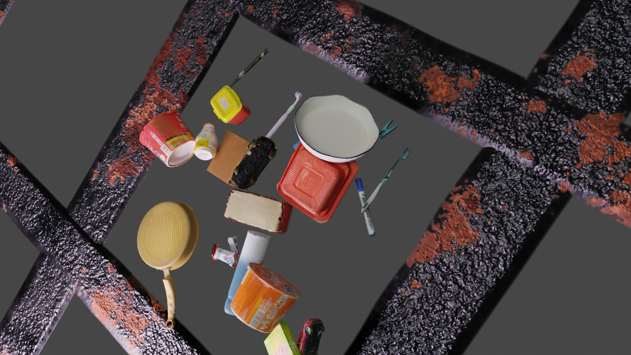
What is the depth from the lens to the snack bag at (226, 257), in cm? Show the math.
Opposite edges: (212, 249), (238, 259)
True span parallel to the image plane ≈ 7.5 cm
Span in pixels = √((238 − 212)² + (259 − 249)²) = 28 px
Focal length ≈ 450 px
Distance = focal length × true span ÷ span in pixels = 450 × 7.5 ÷ 28 = 120.5 cm
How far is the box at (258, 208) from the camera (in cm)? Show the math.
Opposite edges: (226, 202), (289, 220)
True span parallel to the image plane ≈ 17.0 cm
Span in pixels = √((289 − 226)² + (220 − 202)²) = 66 px
Distance = focal length × true span ÷ span in pixels = 450 × 17.0 ÷ 66 = 115.9 cm
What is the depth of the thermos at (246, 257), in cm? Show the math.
Opposite edges: (260, 232), (230, 314)
True span parallel to the image plane ≈ 22.5 cm
Span in pixels = √((260 − 230)² + (314 − 232)²) = 87 px
Distance = focal length × true span ÷ span in pixels = 450 × 22.5 ÷ 87 = 116.4 cm
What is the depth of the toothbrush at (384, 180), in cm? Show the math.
Opposite edges: (409, 149), (361, 212)
True span parallel to the image plane ≈ 18.9 cm
Span in pixels = √((409 − 361)² + (212 − 149)²) = 79 px
Distance = focal length × true span ÷ span in pixels = 450 × 18.9 ÷ 79 = 107.7 cm
